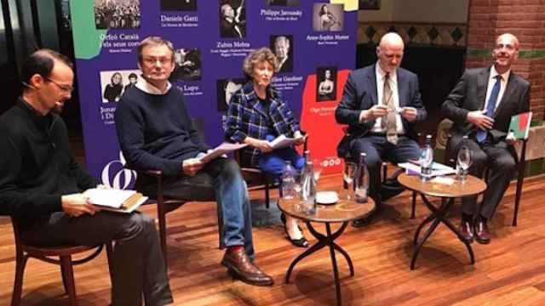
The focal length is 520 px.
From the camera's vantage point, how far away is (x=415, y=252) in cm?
302

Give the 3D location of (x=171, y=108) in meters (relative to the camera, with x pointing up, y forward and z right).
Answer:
(0.25, 2.91, -0.57)

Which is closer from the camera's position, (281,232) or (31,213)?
(31,213)

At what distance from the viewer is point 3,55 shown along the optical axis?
17.9ft

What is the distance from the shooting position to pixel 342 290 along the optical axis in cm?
277

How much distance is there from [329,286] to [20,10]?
4.40m

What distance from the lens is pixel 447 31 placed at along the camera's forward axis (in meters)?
7.04

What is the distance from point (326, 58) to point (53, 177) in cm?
271

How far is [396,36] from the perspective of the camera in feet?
11.4

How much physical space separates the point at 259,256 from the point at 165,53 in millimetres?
1321

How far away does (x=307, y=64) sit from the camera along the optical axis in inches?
170

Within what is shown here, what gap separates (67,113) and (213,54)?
123 inches

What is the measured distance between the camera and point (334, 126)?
4.59m

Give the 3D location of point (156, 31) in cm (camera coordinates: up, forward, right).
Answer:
(87, 368, -82)

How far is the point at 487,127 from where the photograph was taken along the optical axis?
3.53 m

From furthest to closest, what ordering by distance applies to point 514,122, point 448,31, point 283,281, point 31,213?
point 448,31
point 514,122
point 283,281
point 31,213

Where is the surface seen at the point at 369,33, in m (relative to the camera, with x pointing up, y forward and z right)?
(1.74, 7.52, 1.40)

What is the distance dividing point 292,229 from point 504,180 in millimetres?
1449

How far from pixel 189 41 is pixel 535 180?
3258mm

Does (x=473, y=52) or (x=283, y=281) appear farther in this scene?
(x=473, y=52)

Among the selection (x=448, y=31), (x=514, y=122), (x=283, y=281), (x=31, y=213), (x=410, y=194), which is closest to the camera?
(x=31, y=213)

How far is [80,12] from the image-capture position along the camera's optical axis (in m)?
3.43
